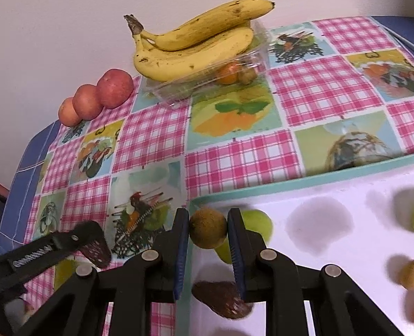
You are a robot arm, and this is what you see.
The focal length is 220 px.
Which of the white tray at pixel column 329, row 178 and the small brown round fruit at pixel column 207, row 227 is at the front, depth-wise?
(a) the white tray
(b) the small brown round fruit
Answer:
(b) the small brown round fruit
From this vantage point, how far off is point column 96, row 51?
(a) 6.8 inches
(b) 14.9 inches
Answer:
(b) 14.9 inches
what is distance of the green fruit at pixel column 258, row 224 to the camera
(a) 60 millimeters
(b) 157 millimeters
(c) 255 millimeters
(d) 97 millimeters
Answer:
(b) 157 millimeters
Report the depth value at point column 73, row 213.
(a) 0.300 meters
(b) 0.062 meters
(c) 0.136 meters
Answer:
(a) 0.300 meters
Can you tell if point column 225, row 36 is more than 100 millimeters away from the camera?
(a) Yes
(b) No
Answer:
(a) Yes
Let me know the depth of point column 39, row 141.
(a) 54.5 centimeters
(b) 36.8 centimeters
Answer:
(a) 54.5 centimeters
